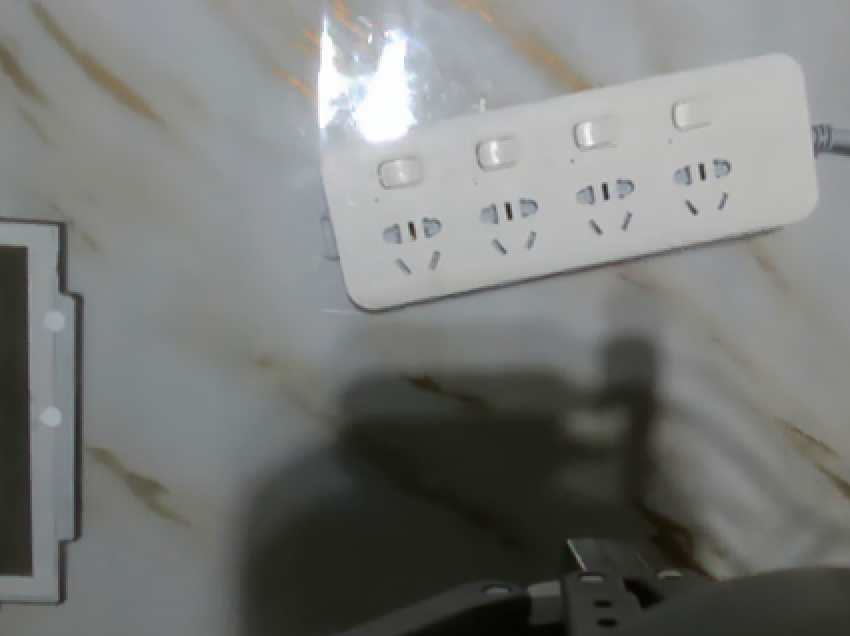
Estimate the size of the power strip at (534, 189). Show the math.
Physical size ≈ 20.7 cm
Edge pixels: (334, 231), (810, 133)
Size in the image = √((810 − 334)² + (231 − 133)²) = 486 px
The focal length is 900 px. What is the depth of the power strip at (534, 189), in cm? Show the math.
Depth = focal length × physical size / size in the image = 900 × 20.7 / 486 = 38.3 cm
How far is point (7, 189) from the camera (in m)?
0.40
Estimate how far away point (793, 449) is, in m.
0.44
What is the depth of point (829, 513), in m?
0.45
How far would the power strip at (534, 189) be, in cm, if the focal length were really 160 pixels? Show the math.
Depth = focal length × physical size / size in the image = 160 × 20.7 / 486 = 6.8 cm
